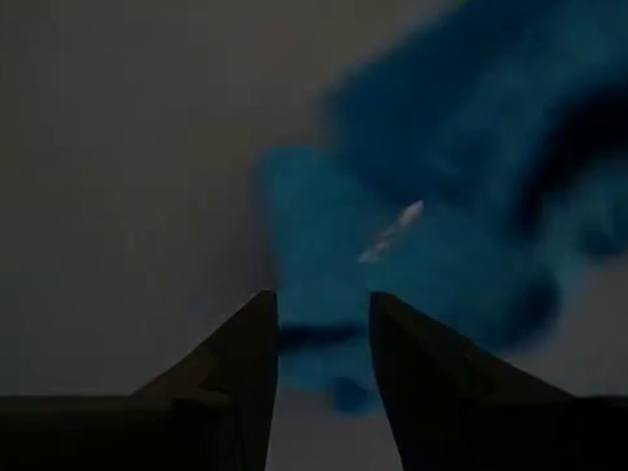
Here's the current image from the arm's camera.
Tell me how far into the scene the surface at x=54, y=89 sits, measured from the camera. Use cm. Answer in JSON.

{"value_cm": 24.2}

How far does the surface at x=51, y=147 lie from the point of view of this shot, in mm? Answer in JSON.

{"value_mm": 230}

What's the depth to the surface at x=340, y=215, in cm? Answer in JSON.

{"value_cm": 29.1}

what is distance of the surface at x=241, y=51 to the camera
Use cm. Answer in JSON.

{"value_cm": 31.2}

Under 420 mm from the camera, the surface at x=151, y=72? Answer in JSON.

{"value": true}

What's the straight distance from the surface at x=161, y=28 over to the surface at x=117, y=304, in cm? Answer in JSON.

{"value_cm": 19.5}

